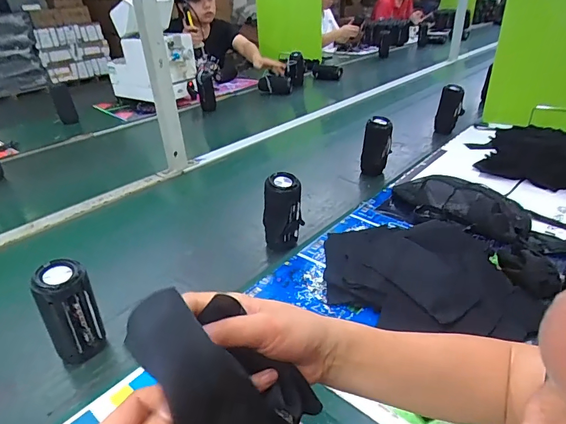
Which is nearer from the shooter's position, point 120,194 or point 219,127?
point 120,194

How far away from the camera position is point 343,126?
4.277 feet

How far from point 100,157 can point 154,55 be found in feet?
1.74

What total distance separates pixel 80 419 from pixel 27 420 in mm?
79

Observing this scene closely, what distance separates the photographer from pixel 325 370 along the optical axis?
1.046 feet

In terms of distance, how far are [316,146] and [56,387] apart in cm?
91.1

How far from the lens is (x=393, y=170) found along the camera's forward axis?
102.0 cm

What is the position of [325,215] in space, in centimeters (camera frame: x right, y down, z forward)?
(9.3, 0.9, 85.4)

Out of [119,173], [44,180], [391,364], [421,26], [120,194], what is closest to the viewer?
[391,364]

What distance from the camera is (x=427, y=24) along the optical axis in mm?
2281

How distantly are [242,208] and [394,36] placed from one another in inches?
63.42

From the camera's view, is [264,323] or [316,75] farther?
[316,75]

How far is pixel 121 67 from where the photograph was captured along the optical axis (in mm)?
1507

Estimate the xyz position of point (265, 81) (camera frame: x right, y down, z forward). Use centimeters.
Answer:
(-6.8, -52.2, 157.1)

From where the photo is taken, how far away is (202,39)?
1.66m

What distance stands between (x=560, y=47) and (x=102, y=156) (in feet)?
4.93

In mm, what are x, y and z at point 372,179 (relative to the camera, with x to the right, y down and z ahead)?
(223, -80, 982)

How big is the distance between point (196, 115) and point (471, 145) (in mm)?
987

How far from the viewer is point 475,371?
1.174 ft

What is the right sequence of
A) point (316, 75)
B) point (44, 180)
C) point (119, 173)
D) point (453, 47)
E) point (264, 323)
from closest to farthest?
point (264, 323) → point (44, 180) → point (119, 173) → point (316, 75) → point (453, 47)

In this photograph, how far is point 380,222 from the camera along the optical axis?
801 millimetres

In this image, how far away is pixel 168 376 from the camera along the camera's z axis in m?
0.23
